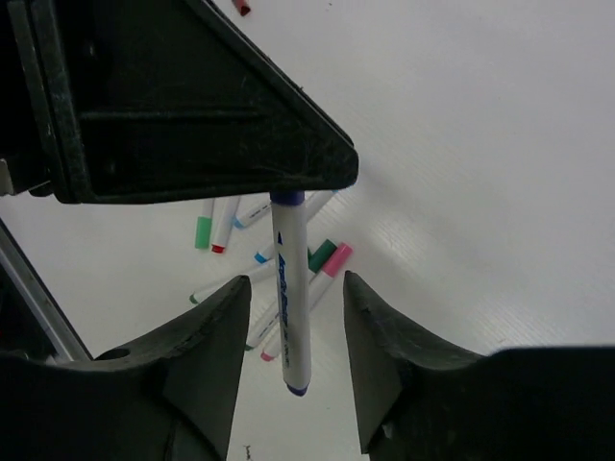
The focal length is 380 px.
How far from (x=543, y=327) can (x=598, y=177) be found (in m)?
0.12

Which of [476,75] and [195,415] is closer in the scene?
[195,415]

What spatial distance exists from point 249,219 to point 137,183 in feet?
0.81

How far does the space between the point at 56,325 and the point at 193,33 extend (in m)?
0.41

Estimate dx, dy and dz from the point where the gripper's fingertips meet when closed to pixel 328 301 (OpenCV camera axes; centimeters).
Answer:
(2.1, 3.9, 17.7)

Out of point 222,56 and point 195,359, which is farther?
point 222,56

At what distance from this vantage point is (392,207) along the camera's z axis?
32.5cm

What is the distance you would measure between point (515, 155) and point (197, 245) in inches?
11.44

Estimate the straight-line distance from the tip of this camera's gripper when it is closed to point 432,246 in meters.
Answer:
0.19

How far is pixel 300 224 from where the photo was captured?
5.11 inches

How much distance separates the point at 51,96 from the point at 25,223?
446mm

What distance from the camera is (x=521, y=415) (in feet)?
0.10

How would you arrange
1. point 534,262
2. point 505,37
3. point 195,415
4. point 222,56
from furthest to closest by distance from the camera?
1. point 505,37
2. point 534,262
3. point 222,56
4. point 195,415

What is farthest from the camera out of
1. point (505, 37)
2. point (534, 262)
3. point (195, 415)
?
point (505, 37)

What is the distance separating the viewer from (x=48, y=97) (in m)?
0.09

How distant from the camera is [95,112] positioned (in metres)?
0.10

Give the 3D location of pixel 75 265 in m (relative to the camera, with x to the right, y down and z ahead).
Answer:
(-0.255, 0.035, 0.409)

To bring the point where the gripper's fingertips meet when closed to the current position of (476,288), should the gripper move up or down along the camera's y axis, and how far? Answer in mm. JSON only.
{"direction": "down", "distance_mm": 24}

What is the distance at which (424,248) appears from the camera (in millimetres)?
311

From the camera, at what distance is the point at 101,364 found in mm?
64

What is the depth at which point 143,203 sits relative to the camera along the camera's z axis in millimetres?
112

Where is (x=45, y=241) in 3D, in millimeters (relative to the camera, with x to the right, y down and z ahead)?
(-301, 9, 428)

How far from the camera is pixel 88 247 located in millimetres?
409

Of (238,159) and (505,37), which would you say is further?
(505,37)

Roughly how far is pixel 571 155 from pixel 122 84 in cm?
32.0

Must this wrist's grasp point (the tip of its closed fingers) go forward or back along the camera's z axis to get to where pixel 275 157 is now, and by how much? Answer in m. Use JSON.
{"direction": "back", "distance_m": 0.032}

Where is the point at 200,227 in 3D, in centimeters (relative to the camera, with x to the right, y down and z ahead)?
(-10.5, -0.6, 36.7)
